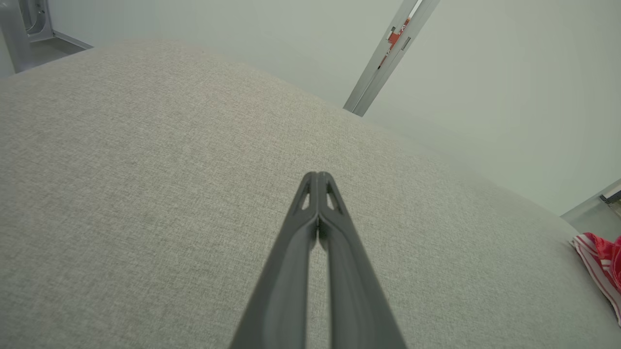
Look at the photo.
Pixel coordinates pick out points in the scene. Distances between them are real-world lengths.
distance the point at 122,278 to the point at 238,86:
27.1cm
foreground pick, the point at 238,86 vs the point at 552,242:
the point at 238,86
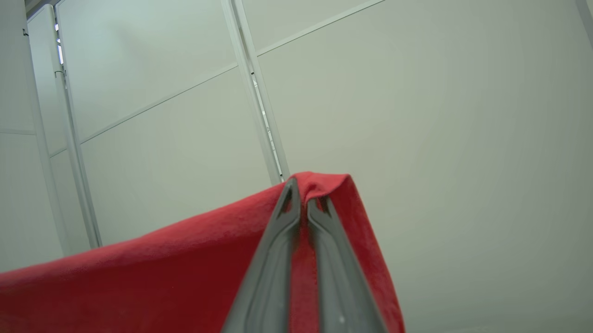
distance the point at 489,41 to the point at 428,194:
48.3cm
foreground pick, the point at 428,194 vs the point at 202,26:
the point at 428,194
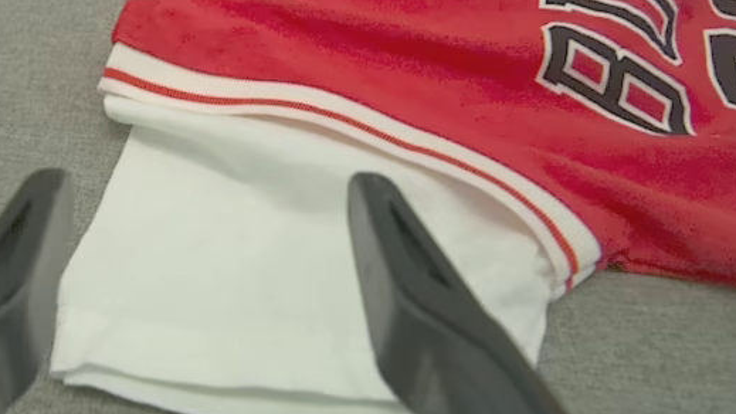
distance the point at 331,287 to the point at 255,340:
2.7cm
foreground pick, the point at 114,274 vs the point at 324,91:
the point at 114,274
